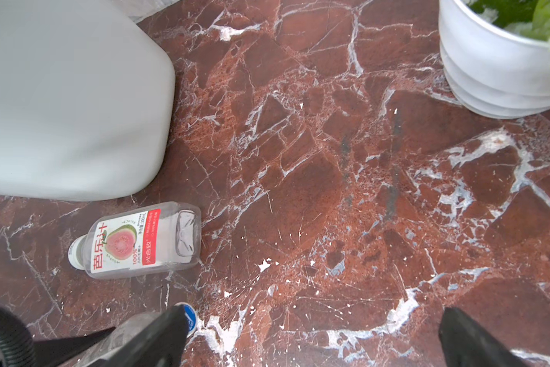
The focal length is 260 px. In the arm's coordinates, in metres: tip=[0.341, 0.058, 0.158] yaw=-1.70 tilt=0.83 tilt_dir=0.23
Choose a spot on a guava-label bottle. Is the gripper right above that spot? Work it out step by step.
Guava-label bottle: at (141, 241)
Spot straight below the gripper: (366, 280)
Offset right in the picture ≈ -0.214 m
Offset up in the picture ≈ 0.034 m
Picture right, in the arm's axes = (cos(yaw), sin(yaw)) = (cos(-1.70), sin(-1.70)) = (-0.129, -0.992)
Picture up, in the arm's axes = (-sin(yaw), cos(yaw)) = (0.992, -0.129)
Move = offset right × picture right + offset up × picture up = -0.214 × (-0.129, -0.992) + 0.034 × (0.992, -0.129) = (0.061, 0.208) m
Target = tip + move = (0.341, 0.058) + (0.061, 0.208) = (0.402, 0.266) m
Distance to move = √(0.061² + 0.208²) = 0.217 m
Lined up (within 0.02 m)? 0.217 ≥ 0.02, so no
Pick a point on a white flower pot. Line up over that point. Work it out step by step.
White flower pot: at (496, 64)
Spot straight below the gripper: (366, 280)
Offset right in the picture ≈ 0.094 m
Offset up in the picture ≈ 0.117 m
Picture right, in the arm's axes = (cos(yaw), sin(yaw)) = (cos(-1.70), sin(-1.70)) = (-0.129, -0.992)
Picture up, in the arm's axes = (-sin(yaw), cos(yaw)) = (0.992, -0.129)
Move = offset right × picture right + offset up × picture up = 0.094 × (-0.129, -0.992) + 0.117 × (0.992, -0.129) = (0.104, -0.108) m
Target = tip + move = (0.341, 0.058) + (0.104, -0.108) = (0.445, -0.050) m
Distance to move = √(0.104² + (-0.108)²) = 0.150 m
Lined up before the move (within 0.02 m)? 0.150 ≥ 0.02, so no
